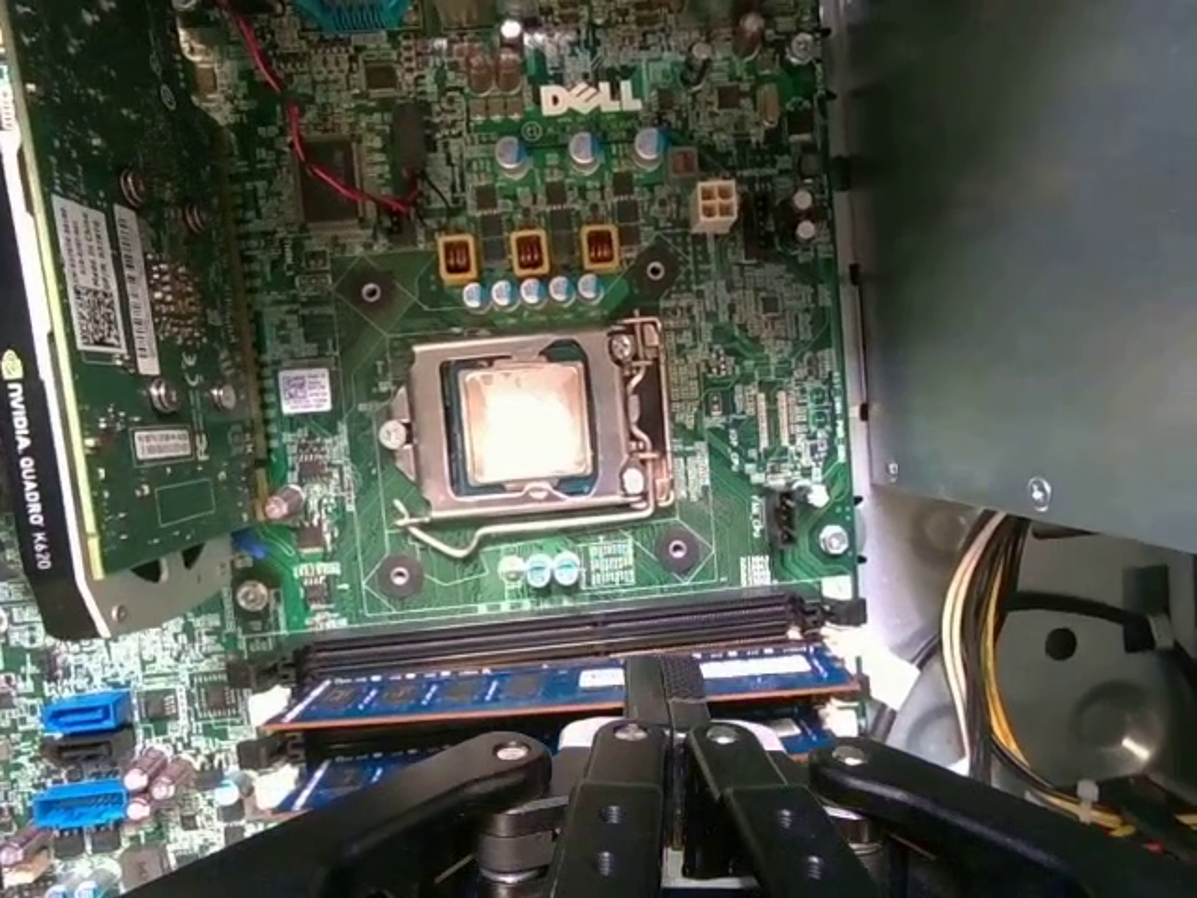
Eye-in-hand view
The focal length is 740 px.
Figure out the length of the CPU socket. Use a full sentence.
Measured end to end, the CPU socket is approximately 7.0 cm.
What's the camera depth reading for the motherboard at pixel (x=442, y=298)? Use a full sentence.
The estimated depth of the motherboard at pixel (x=442, y=298) from the camera is 19.2 cm.
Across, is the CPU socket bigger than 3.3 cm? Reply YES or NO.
YES.
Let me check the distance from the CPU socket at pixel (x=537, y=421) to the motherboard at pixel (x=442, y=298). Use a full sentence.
Going straight from the CPU socket at pixel (x=537, y=421) to the motherboard at pixel (x=442, y=298) covers 4.1 cm.
